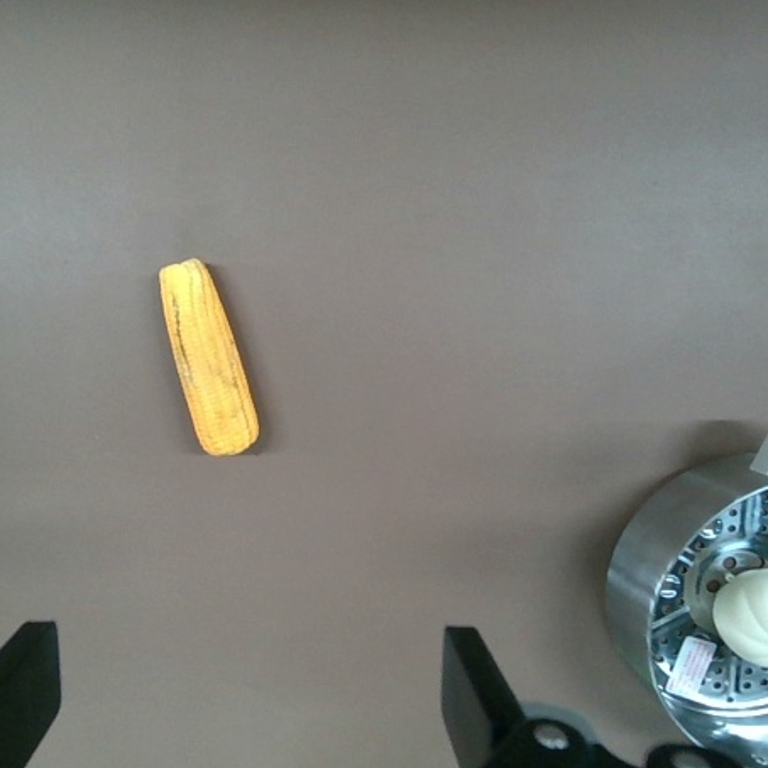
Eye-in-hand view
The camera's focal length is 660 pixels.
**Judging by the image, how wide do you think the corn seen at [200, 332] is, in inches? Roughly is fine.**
My estimate is 2 inches.

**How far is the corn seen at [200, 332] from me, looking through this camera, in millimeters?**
500 millimeters, roughly.

